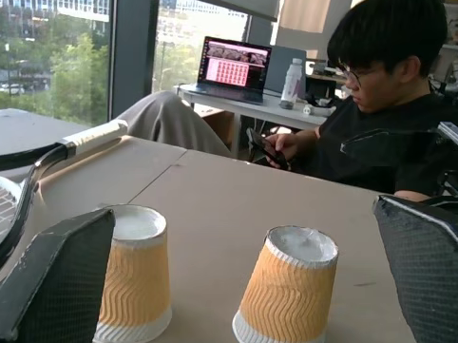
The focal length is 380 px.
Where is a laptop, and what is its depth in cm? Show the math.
Pixel: (233, 68)
Edge pixels: (199, 64), (267, 76)
Span in pixels = √((267 - 199)² + (76 - 64)²) = 69 px
True span ≈ 29.8 cm
Depth = focal length · true span / span in pixels = 380 · 29.8 / 69 = 164.1 cm
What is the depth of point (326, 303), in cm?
27.3
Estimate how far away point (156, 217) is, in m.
0.281
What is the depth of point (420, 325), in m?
0.081
